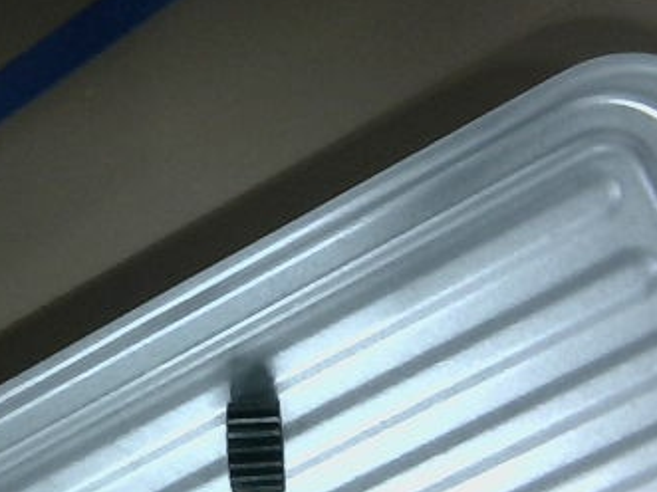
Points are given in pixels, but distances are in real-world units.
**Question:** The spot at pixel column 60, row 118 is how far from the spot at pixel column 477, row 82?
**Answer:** 9.3 cm

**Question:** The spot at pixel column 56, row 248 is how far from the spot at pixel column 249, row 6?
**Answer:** 7.0 cm

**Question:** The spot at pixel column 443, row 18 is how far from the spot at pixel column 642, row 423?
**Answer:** 10.2 cm

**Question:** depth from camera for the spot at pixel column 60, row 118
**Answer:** 20.4 cm

